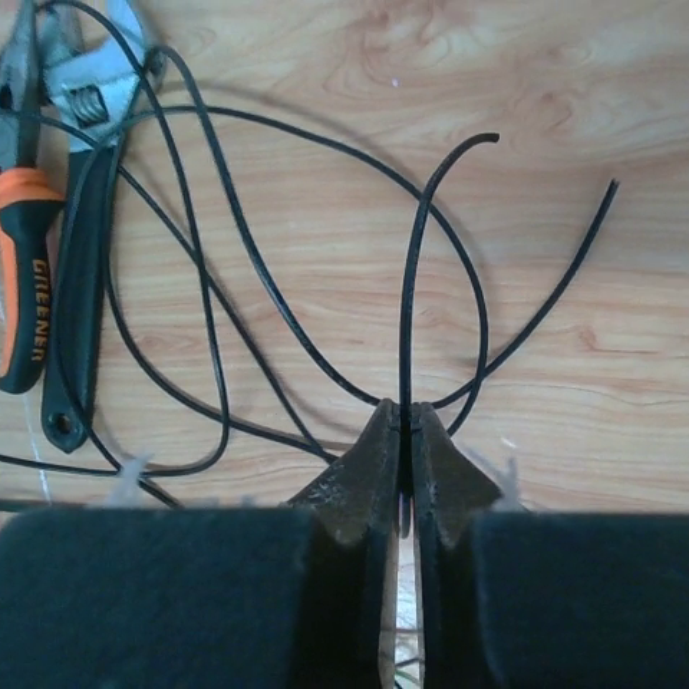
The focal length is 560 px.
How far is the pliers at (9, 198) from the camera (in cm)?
22.5
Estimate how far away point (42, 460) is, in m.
0.258
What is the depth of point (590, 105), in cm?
17.8
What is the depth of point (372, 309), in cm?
20.7
